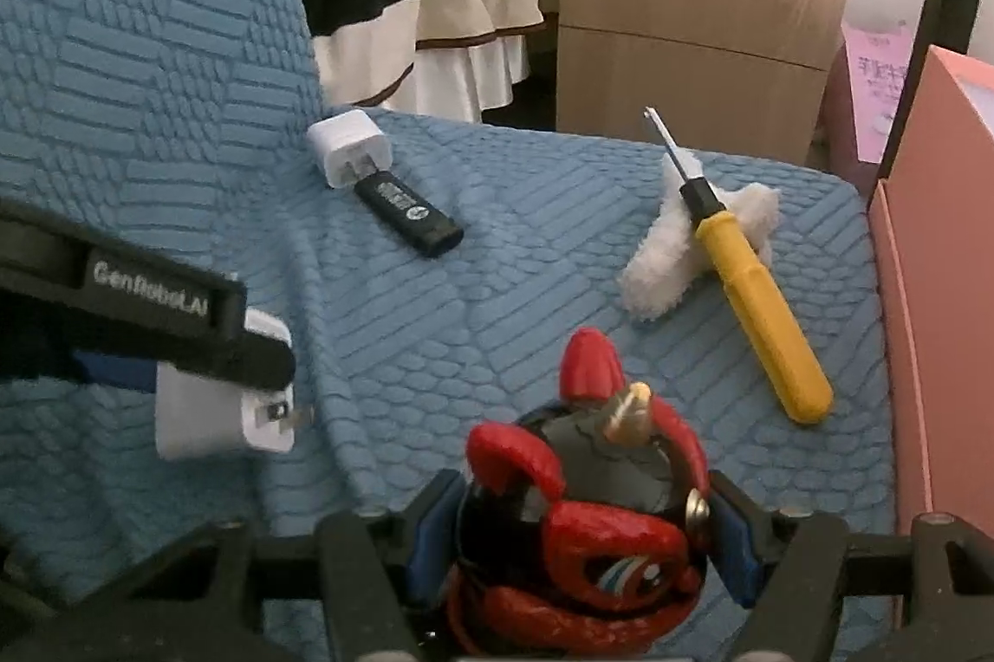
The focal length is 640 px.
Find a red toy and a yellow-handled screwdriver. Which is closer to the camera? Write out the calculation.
Red toy: at (583, 515), depth: about 10.2 cm
Yellow-handled screwdriver: at (771, 327), depth: about 24.8 cm
Comparison: 10.2 < 24.8
Closer to the camera: red toy
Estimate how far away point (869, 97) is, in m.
1.020
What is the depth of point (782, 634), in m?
0.061
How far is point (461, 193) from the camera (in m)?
0.351
